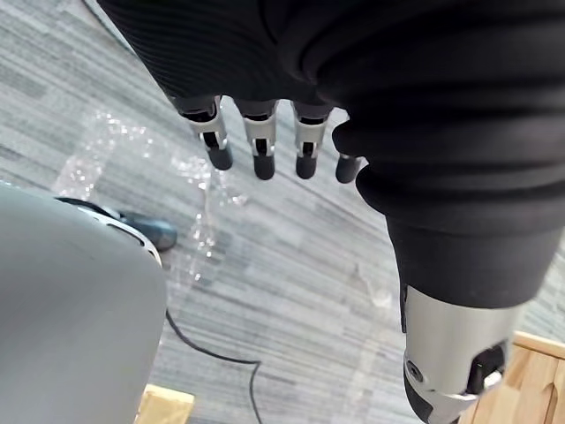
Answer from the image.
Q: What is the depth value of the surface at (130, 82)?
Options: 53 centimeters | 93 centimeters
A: 53 centimeters
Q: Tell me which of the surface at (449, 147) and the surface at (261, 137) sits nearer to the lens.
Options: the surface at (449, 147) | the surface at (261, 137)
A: the surface at (449, 147)
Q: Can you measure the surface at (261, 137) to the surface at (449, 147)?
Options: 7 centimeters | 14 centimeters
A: 14 centimeters
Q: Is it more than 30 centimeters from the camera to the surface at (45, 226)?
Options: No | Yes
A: No
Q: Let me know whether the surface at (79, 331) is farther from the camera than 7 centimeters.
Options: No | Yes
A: Yes
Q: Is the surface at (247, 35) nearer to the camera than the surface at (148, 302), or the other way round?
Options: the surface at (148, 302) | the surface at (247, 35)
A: the surface at (247, 35)
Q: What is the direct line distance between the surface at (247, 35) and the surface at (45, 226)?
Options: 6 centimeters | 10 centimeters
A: 10 centimeters
